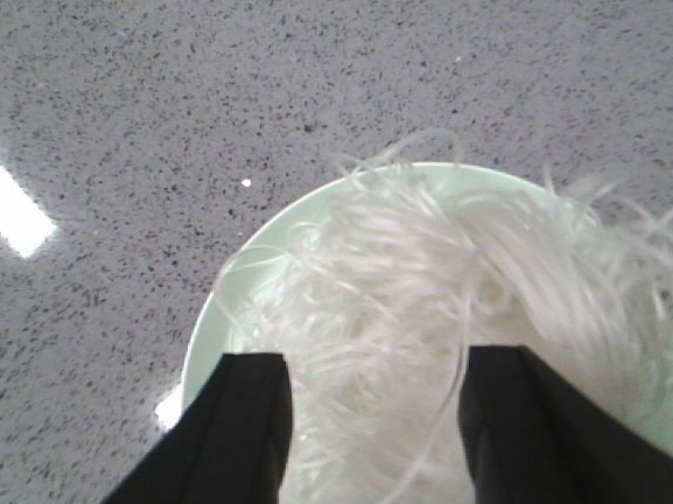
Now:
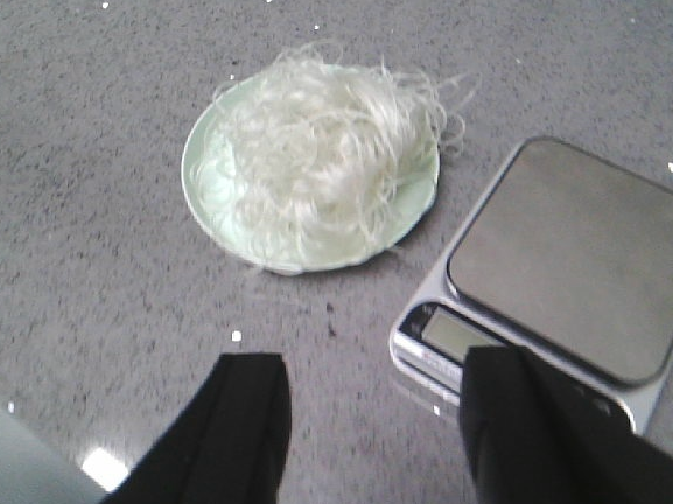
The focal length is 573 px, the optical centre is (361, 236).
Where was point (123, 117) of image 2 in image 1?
[116, 225]
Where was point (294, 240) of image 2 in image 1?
out of view
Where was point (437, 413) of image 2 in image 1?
out of view
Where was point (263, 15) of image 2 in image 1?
[368, 32]
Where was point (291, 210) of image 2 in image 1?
out of view
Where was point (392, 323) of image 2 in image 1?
out of view
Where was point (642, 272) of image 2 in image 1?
out of view
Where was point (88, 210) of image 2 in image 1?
[35, 414]
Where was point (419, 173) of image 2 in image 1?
hidden
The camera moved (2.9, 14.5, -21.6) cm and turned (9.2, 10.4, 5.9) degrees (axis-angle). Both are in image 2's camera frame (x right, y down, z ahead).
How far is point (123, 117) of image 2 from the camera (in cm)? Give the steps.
Match in image 1: (116, 225)
Lens distortion: small
With the camera's turn undone = (116, 225) rotated by (-9.2, -10.4, -5.9) degrees = (-19, 356)
Shift in y = 356 - 117 = 239 px
Pixels from centre = 356 - 236 = 120 px
Depth = (focal length * move down - pixels from centre * move ahead) / shift = (573 * 14.5 - 120 * (-21.6)) / 239 = (8308.5 - (-2592)) / 239 = 10900.5 / 239 = 45.6 cm
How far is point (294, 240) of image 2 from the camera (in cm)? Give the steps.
Match in image 1: out of view, so can't triangulate
Depth by eye: about 36.8 cm
